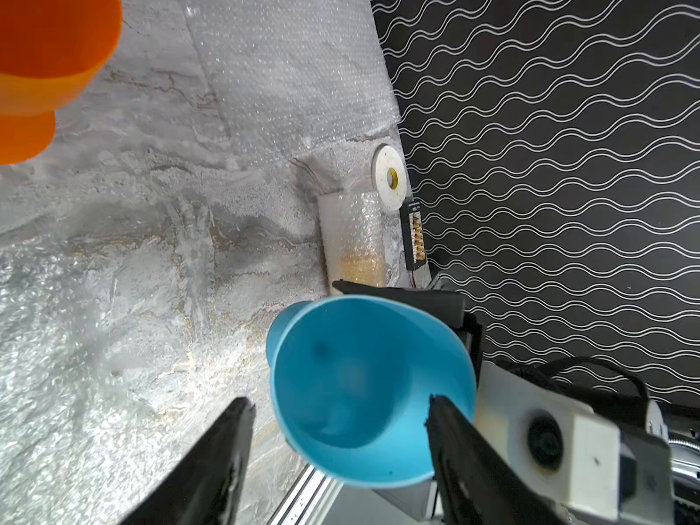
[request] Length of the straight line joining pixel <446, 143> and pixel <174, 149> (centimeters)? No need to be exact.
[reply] 55 cm
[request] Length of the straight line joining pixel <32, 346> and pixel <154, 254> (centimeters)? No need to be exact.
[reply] 10 cm
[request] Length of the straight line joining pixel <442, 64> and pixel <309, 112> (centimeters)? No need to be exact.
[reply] 34 cm
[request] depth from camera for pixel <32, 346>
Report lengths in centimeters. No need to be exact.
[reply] 22 cm
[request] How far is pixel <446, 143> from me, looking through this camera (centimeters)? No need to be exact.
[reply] 65 cm
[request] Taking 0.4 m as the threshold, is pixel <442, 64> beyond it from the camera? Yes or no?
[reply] yes
